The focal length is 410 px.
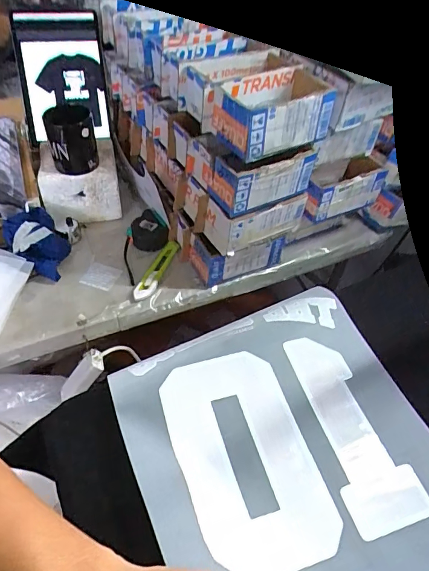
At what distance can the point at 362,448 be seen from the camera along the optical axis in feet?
1.404

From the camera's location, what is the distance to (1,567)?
9.76 inches

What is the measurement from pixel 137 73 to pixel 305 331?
0.558 meters

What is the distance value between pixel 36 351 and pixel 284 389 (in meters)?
0.408

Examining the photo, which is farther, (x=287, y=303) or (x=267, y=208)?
(x=267, y=208)

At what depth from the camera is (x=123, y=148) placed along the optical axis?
906 millimetres

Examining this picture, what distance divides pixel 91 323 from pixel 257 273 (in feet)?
1.029

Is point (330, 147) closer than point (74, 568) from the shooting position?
No

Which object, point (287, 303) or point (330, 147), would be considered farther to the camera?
point (330, 147)

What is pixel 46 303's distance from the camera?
27.98 inches

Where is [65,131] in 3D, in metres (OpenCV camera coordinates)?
(-0.250, -0.259, 0.691)

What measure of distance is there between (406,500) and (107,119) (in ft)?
3.046

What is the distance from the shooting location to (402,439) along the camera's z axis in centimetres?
43.1

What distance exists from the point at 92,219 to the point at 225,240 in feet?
1.068

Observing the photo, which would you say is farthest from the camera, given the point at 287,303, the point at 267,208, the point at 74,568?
the point at 267,208

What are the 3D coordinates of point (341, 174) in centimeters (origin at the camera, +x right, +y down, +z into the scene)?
(25.6, -22.4, 82.7)

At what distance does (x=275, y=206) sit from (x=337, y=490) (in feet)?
1.349

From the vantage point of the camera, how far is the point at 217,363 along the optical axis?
47.3cm

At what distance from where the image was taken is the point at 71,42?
787mm

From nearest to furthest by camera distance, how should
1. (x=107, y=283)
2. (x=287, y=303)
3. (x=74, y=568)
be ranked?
1. (x=74, y=568)
2. (x=287, y=303)
3. (x=107, y=283)

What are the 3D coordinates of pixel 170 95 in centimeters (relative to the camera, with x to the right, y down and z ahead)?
(-7.2, -31.5, 67.9)

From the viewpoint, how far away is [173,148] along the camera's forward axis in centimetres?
69.8

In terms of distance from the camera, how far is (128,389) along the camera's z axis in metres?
0.440
